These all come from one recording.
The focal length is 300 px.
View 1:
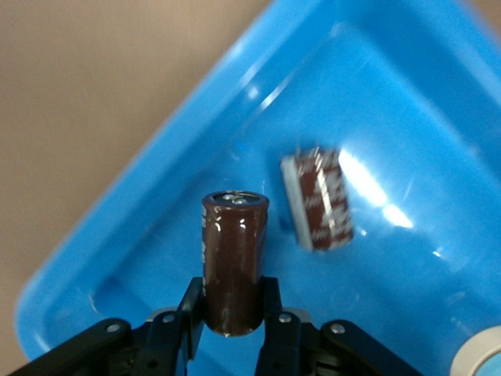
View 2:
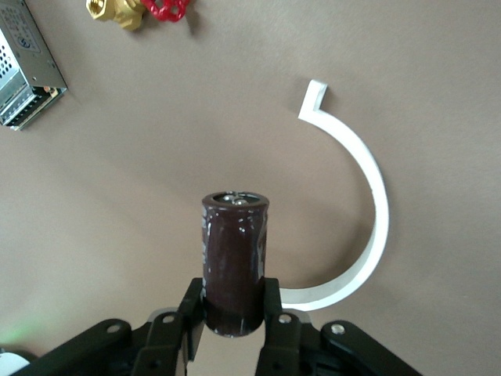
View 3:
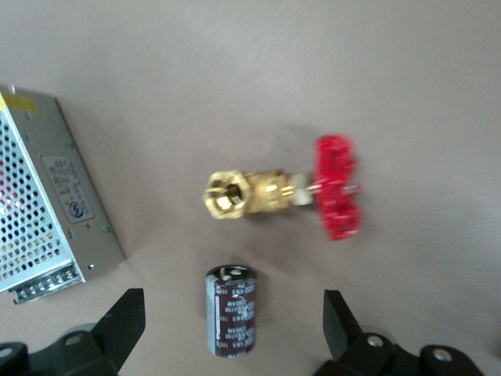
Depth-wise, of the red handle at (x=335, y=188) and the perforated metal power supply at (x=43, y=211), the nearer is the red handle.
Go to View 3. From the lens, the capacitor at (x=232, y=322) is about 18 cm away.
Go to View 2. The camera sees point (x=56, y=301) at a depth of 40 cm.
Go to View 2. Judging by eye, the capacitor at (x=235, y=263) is 12 cm from the camera.
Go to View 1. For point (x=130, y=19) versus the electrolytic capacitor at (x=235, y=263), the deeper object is point (x=130, y=19).
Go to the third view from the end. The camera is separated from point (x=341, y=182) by 14 cm.
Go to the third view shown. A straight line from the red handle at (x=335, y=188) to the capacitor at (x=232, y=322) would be 10 cm long.
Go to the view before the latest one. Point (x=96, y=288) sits 36 cm from the camera.
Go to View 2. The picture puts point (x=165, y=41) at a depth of 25 cm.
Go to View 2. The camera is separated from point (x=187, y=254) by 30 cm.
